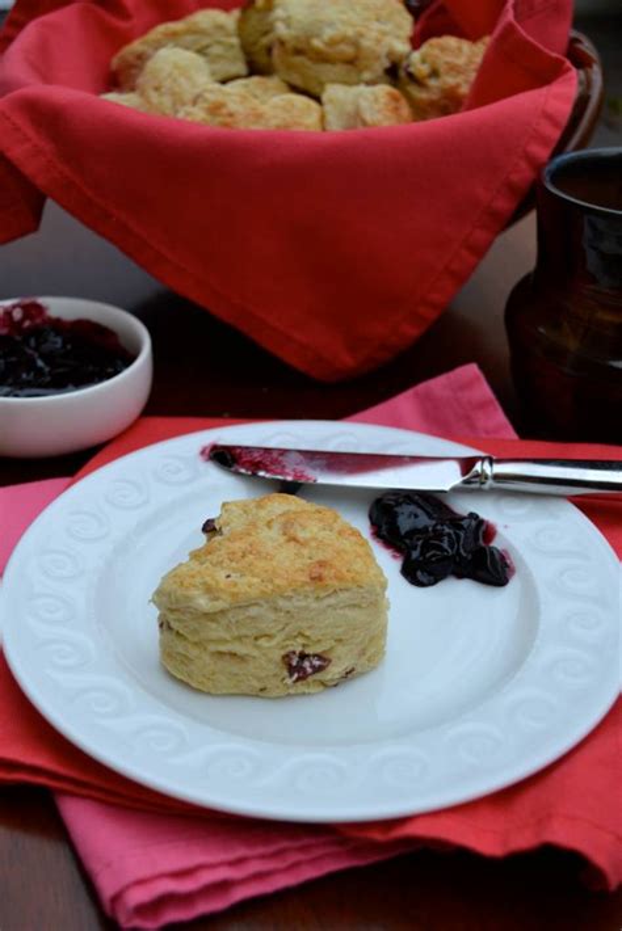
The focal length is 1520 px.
Pick the farther one: the spot at <225, 552> or the spot at <163, 211>. -> spot at <163, 211>
Relative to the spot at <386, 788>, how far back does the dark berry jam located at <437, 540> sit? (Unit: cm) Number only. -> 9.8
How far off is the scone on plate located at <274, 602> from whoever took this picture? (Unit: cm) Number only. -> 47.6
camera to the spot at <93, 665> longer than camera to the silver knife blade located at <347, 467>? Reply YES or NO. -> NO.
Between the silver knife blade located at <347, 467> and the dark berry jam located at <437, 540>, how far is it? (Unit: cm) Number only. -> 5.7
